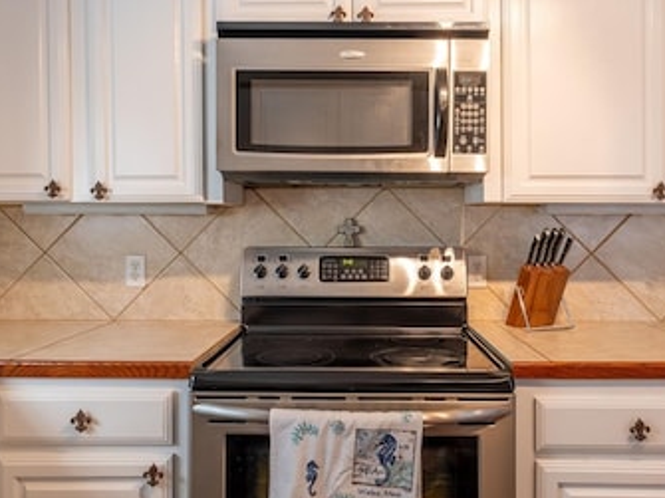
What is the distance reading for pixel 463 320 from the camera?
196cm

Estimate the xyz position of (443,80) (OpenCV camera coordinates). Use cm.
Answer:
(31, -48, 168)

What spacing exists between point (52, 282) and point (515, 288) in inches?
63.0

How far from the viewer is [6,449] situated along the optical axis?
1.49 meters

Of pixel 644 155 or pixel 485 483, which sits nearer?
pixel 485 483

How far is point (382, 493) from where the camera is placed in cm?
140

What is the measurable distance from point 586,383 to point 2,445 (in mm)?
1454

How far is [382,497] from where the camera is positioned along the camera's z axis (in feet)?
4.59

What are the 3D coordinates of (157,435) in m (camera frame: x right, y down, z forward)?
(-0.43, 0.46, 1.49)

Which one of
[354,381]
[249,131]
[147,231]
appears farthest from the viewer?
[147,231]

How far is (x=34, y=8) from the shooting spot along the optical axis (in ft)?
5.72

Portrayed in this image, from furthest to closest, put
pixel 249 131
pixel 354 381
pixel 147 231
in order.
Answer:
pixel 147 231 → pixel 249 131 → pixel 354 381

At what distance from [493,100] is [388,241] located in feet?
1.94

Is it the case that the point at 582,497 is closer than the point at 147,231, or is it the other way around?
the point at 582,497

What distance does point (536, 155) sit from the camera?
1795 millimetres

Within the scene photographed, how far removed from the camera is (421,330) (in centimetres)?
194

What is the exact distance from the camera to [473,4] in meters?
1.75

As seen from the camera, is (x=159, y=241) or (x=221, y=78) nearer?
(x=221, y=78)

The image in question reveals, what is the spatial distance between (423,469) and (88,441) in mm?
827

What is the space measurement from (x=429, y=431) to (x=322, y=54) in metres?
1.04

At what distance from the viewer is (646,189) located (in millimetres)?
1813

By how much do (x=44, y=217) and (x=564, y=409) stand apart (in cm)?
176

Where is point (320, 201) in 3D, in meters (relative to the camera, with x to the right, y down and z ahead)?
(-0.05, -0.17, 2.07)
